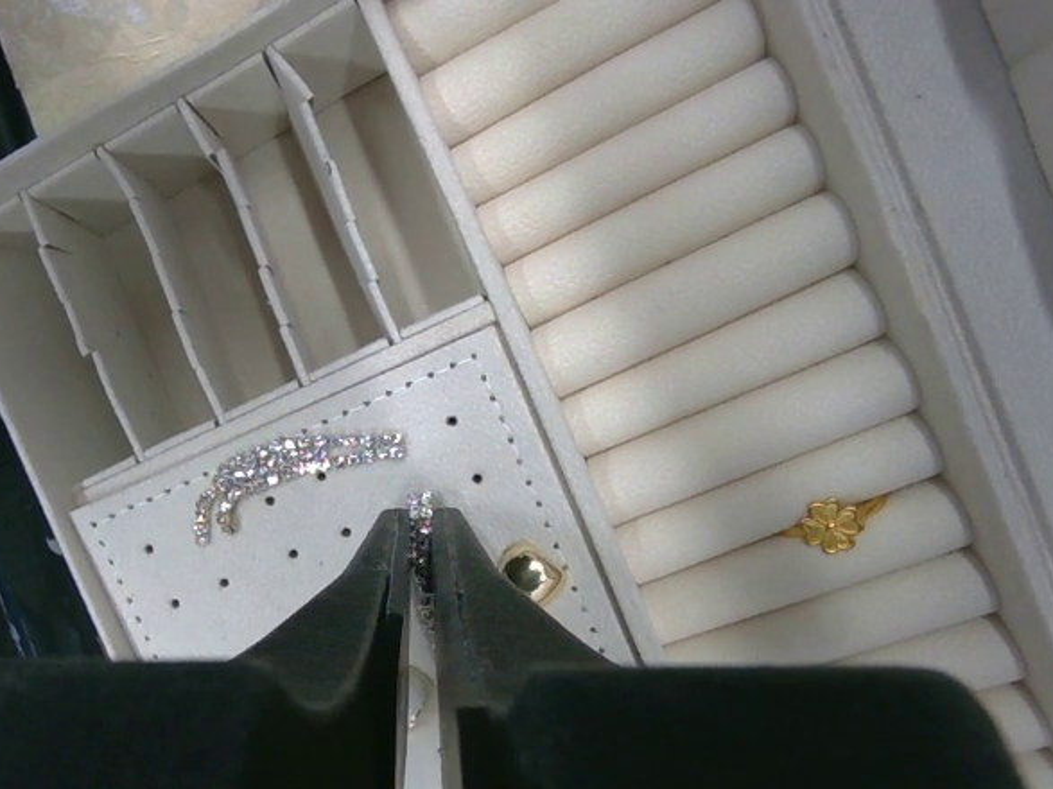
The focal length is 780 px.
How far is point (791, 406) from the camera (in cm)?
14.3
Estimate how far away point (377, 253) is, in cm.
17.8
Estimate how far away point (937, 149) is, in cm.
12.2
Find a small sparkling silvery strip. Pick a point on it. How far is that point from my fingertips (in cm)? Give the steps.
Where the fingertips would meet: pixel (422, 523), depth ~ 15.0 cm
Small sparkling silvery strip: pixel (291, 458), depth ~ 15.3 cm
Ahead = object depth - fingertip depth = 15.3 - 15.0 = 0.3 cm
Right of the fingertips ~ -2.6 cm
Down from the fingertips ~ -1.2 cm
Straight-line distance = sqrt(ahead**2 + right**2 + down**2) = sqrt(0.3**2 + (-2.6)**2 + (-1.2)**2) = 2.9 cm
